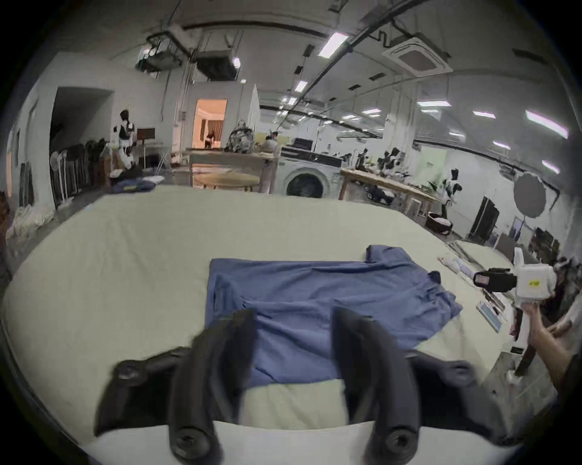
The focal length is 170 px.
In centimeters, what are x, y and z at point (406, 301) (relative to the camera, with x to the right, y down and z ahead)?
(29.9, 17.7, 36.1)

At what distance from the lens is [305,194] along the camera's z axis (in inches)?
64.50

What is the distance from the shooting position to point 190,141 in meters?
4.974

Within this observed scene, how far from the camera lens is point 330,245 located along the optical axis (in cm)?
56.8

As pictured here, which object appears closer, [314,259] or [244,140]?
[314,259]

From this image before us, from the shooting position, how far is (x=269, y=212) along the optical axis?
0.739 meters

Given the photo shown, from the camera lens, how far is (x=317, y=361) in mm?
226

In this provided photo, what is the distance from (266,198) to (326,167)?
0.845m

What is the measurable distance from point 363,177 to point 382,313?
5.200 ft

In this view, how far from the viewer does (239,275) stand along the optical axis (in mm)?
365

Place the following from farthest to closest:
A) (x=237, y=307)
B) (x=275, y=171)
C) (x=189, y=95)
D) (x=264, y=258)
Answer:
(x=189, y=95), (x=275, y=171), (x=264, y=258), (x=237, y=307)

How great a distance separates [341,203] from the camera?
1.077 meters

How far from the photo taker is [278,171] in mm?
1452

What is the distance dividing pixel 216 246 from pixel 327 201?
802 mm

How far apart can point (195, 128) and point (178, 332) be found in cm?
701.4

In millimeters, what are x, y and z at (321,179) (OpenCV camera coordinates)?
(283, -503, 1552)

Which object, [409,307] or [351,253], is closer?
[409,307]

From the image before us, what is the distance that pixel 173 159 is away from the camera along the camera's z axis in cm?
453.0

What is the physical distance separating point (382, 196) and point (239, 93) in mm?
5783

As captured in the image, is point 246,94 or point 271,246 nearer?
point 271,246

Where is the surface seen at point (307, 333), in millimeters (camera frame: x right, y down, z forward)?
(29, 176, 270)

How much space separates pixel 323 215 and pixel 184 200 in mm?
669

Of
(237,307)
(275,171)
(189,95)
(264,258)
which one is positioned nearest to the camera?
(237,307)
